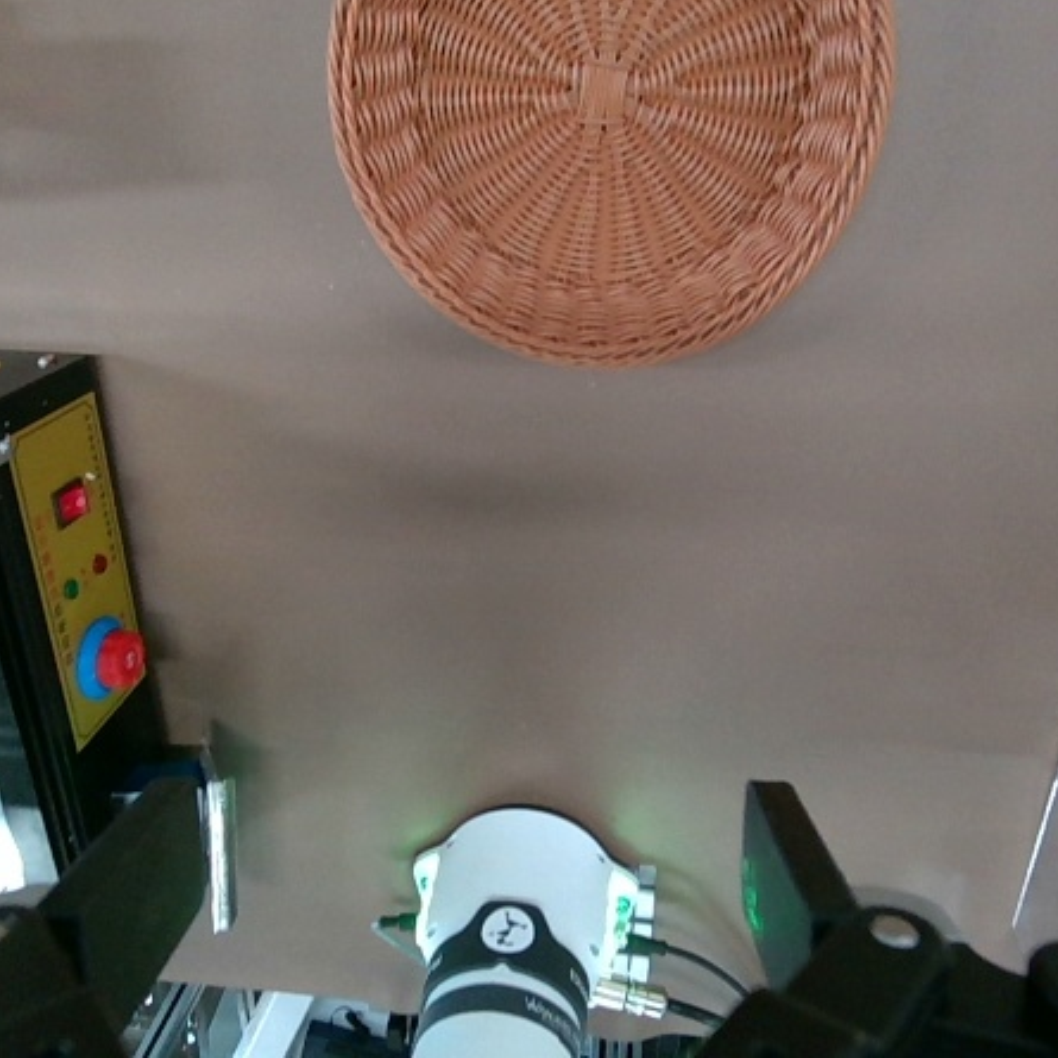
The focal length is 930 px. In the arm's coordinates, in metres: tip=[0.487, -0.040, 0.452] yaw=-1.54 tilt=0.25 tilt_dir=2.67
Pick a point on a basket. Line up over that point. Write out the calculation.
Basket: pixel (609, 120)
Going straight down, the gripper lands at: (609, 324)
Error right in the picture ≈ -0.003 m
Error up in the picture ≈ 0.111 m
Picture right, in the arm's axes = (cos(yaw), sin(yaw)) = (cos(-1.54), sin(-1.54)) = (0.031, -1.000)
Picture up, in the arm's axes = (-sin(yaw), cos(yaw)) = (1.000, 0.031)
Move = error right * picture right + error up * picture up = -0.003 * (0.031, -1.000) + 0.111 * (1.000, 0.031) = (0.111, 0.006) m
Target = tip + move = (0.487, -0.040) + (0.111, 0.006) = (0.598, -0.034) m
Distance to move = sqrt(0.111^2 + 0.006^2) = 0.111 m
Lined up already (within 0.02 m)? 0.111 >= 0.02, so no
